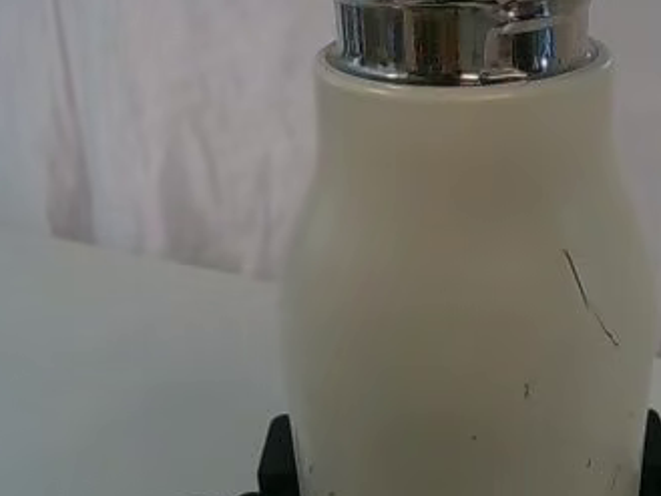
Tell me if the surface at (424,13) is beyond 7cm from the camera. Return JSON. -> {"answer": true}
which is deeper the surface at (222,374) or the surface at (13,105)
Return JSON. -> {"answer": "surface at (13,105)"}
Looking at this photo, is the surface at (43,262) farther from the camera than the surface at (517,382)? Return JSON. -> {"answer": true}
How far does the surface at (280,131) lie from the point of view of this shot? (in cm) Return JSON. -> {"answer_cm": 62.0}
